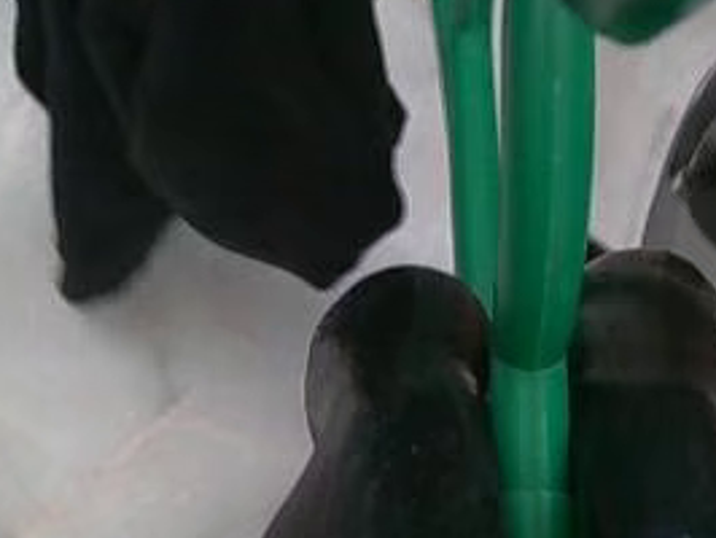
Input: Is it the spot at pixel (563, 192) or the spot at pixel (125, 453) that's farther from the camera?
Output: spot at pixel (125, 453)
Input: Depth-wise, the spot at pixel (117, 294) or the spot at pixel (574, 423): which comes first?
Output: spot at pixel (574, 423)
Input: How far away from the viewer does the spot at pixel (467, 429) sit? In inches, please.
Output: 2.8
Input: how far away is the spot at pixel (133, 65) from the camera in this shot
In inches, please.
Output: 14.7
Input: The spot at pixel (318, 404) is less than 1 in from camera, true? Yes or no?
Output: No.
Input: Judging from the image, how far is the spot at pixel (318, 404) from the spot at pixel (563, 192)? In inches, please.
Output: 0.9
